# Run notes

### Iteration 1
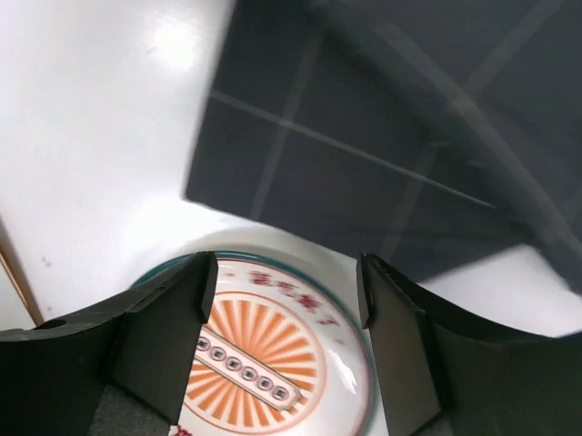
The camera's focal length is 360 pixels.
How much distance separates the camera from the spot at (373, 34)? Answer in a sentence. I'd estimate 20.8 centimetres.

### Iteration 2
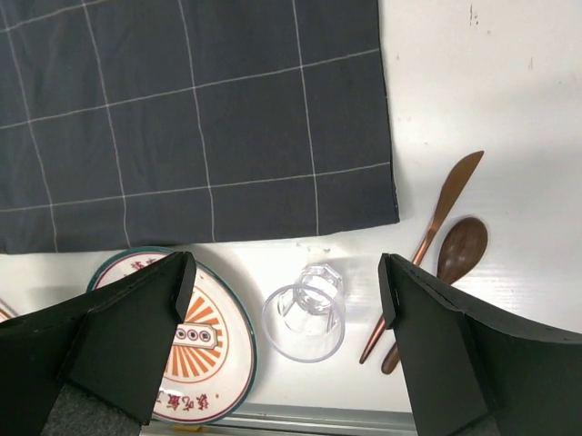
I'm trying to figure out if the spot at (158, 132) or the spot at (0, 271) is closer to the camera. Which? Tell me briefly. The spot at (158, 132), I think.
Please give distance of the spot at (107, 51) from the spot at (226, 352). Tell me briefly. ~31.4 centimetres

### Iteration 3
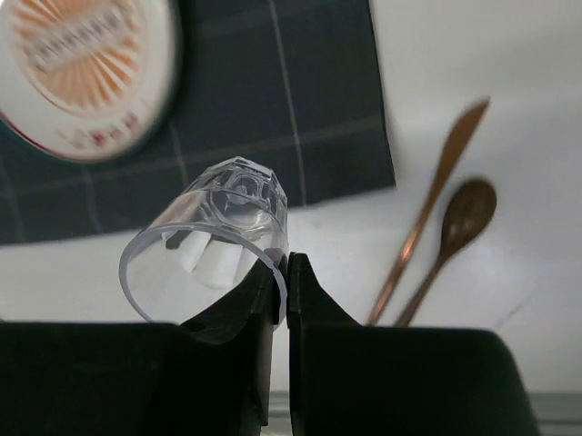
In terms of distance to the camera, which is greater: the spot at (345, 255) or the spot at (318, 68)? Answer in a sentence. The spot at (345, 255) sits farther back.
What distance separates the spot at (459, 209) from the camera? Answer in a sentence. The depth is 25.3 centimetres.

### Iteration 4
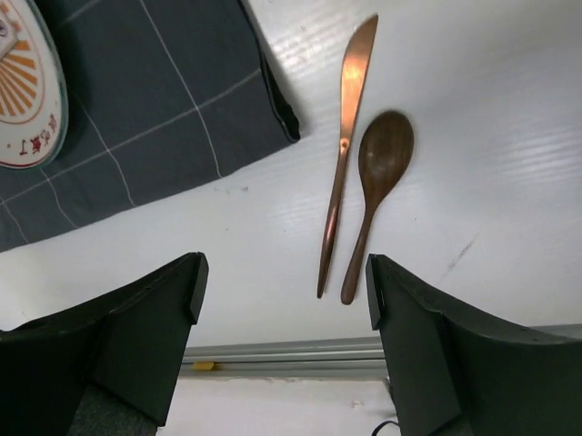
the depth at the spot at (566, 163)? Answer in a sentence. The camera is 19.9 centimetres from the spot at (566, 163).
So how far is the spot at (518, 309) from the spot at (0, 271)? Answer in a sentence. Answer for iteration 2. It's about 55.6 centimetres.
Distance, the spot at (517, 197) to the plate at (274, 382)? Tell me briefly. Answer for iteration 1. Just about 21.5 centimetres.
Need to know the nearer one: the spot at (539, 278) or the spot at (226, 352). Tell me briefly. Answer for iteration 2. the spot at (539, 278)
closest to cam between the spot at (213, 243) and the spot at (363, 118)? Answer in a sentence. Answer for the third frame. The spot at (213, 243) is closer to the camera.
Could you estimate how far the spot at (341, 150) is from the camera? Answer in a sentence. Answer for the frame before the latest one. The spot at (341, 150) sits about 26.2 centimetres away.
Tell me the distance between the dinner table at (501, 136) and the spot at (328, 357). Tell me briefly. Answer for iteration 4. Best guess: 25.4 centimetres.
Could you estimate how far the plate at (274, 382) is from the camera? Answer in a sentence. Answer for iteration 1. I'd estimate 27.3 centimetres.
